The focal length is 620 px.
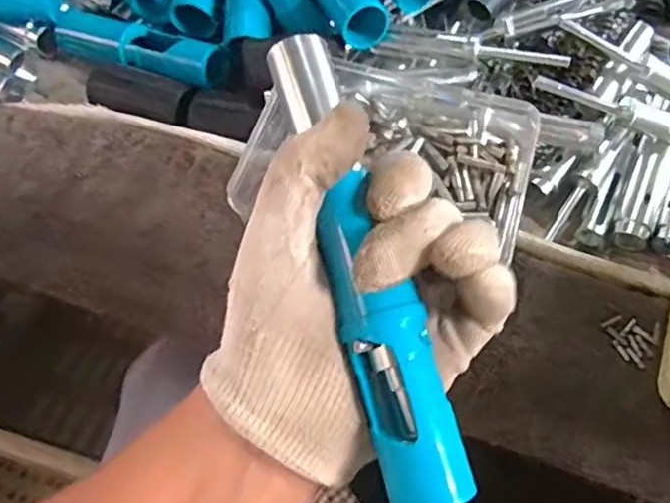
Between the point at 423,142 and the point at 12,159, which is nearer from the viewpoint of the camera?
the point at 423,142

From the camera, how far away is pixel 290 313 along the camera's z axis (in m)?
0.209

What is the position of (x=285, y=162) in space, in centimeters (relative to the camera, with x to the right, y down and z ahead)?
(-1.6, -3.0, 21.1)

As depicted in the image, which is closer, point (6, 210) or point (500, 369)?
point (500, 369)

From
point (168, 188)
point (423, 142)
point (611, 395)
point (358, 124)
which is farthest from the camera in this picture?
point (168, 188)

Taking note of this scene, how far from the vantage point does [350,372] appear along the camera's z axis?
0.711 feet

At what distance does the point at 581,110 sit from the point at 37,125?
0.341 meters

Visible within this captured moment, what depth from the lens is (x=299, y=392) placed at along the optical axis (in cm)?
21.0

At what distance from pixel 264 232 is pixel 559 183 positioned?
0.740ft

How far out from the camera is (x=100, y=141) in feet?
1.287

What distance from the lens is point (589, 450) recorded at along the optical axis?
1.021 feet

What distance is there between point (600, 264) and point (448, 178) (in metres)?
0.101

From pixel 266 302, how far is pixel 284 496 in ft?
0.233

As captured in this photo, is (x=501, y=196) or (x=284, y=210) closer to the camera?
(x=284, y=210)

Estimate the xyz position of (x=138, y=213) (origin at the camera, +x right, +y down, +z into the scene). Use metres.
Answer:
(-0.111, -0.022, 0.380)

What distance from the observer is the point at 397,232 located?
0.675 feet

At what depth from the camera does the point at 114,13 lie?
0.455 meters

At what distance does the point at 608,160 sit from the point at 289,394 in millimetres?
257

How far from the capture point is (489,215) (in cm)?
32.5

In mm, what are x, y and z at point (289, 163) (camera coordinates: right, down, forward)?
(-14, -29, 210)

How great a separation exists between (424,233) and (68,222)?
0.256 m

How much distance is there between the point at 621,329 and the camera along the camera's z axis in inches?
12.29

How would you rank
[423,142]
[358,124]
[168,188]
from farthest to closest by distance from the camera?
[168,188] → [423,142] → [358,124]
